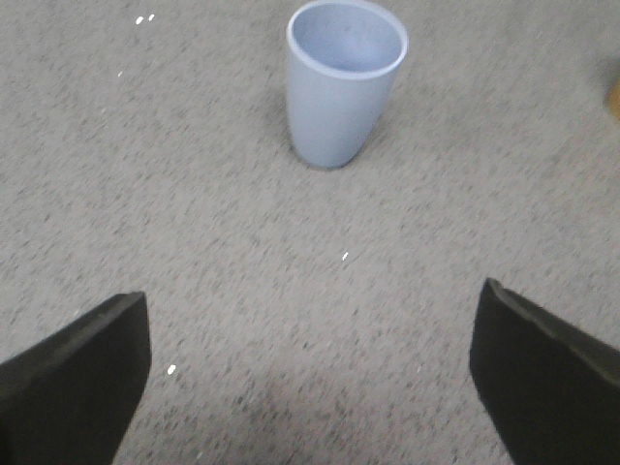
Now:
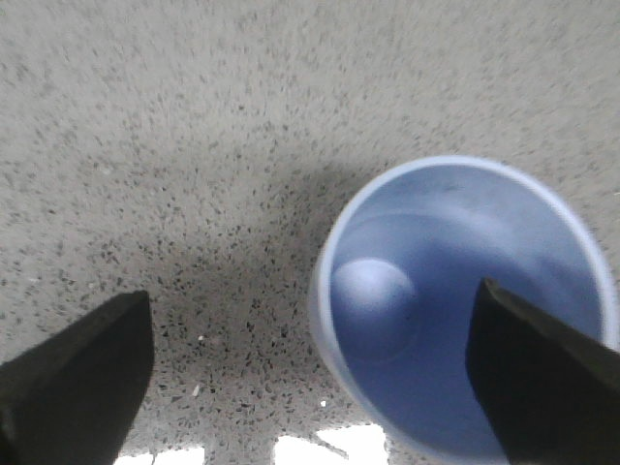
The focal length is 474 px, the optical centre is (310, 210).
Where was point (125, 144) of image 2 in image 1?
[188, 74]
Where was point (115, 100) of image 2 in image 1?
[183, 57]
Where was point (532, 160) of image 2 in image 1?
[414, 87]
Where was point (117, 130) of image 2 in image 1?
[184, 68]
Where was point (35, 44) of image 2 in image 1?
[142, 35]
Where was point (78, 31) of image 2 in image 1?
[164, 30]
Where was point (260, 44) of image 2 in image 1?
[260, 37]
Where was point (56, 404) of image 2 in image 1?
on the gripper
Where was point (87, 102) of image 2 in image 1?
[168, 57]
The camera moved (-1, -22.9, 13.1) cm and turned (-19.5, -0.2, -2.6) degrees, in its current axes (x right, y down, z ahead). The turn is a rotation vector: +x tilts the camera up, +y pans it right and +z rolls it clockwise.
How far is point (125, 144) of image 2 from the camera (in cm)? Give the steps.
Same point in image 1: (188, 74)
Lens distortion: small
With the camera's turn undone = (188, 74) rotated by (19.5, 0.2, 2.6) degrees = (179, -135)
Shift in y = -135 − 144 = -279 px
Pixels from centre = -135 − 210 = -345 px
Depth = (focal length × move down − pixels from centre × move ahead) / shift = (474 × (-22.9) − (-345) × 13.1) / (-279) = (-10854.6 − (-4519.5)) / (-279) = -6335.1 / (-279) = 22.7 cm
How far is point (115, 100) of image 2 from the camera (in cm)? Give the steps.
Same point in image 1: (183, 57)
Lens distortion: small
With the camera's turn undone = (183, 57) rotated by (19.5, 0.2, 2.6) degrees = (172, -159)
Shift in y = -159 − 100 = -259 px
Pixels from centre = -159 − 210 = -369 px
Depth = (focal length × move down − pixels from centre × move ahead) / shift = (474 × (-22.9) − (-369) × 13.1) / (-259) = (-10854.6 − (-4833.9)) / (-259) = -6020.7 / (-259) = 23.2 cm
